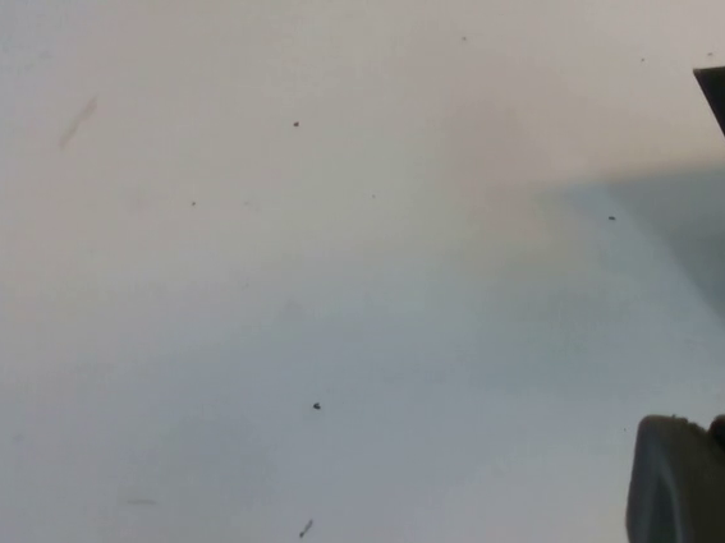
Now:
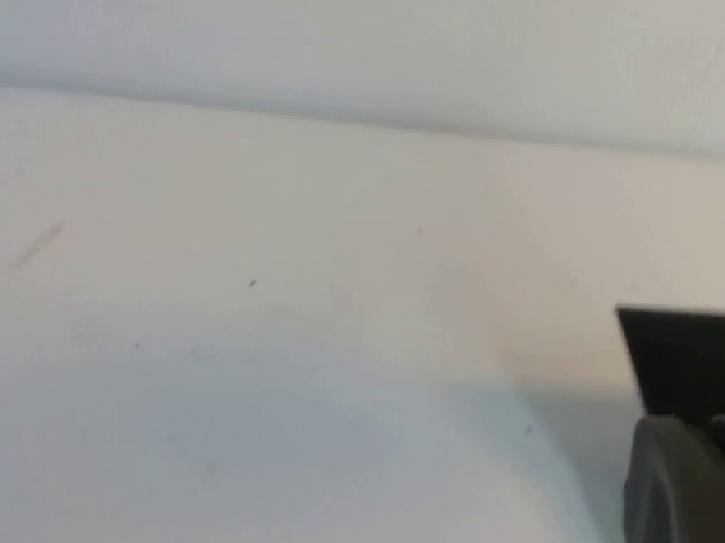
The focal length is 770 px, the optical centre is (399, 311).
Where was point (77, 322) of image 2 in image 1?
[128, 201]
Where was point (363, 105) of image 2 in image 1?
out of view
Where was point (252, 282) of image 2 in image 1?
[294, 134]
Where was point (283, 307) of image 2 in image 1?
[329, 154]
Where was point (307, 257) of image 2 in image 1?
[347, 98]
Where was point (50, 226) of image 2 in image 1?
[84, 110]
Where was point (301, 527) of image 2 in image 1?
[378, 367]
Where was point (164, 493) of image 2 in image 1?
[240, 353]
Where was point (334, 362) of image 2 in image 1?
[389, 202]
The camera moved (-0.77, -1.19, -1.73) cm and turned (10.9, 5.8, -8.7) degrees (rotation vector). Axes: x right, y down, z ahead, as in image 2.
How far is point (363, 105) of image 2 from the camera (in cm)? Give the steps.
In image 1: out of view, so can't triangulate
Estimated depth ≈ 67.4 cm
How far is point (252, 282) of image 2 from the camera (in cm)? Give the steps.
In image 1: (294, 134)
Lens distortion: small
Corrected for the turn = (294, 134) rotated by (-10.9, -5.8, 8.7) degrees = (234, 262)
Disparity in y = 262 - 282 = -20 px
Pixels from centre = 262 - 311 = -49 px
Depth = (focal length × move down - pixels from centre × move ahead) / disparity = (770 × (-1.19) - (-49) × (-1.73)) / (-20) = (-916.3 - 84.77) / (-20) = -1001.07 / (-20) = 50.1 cm
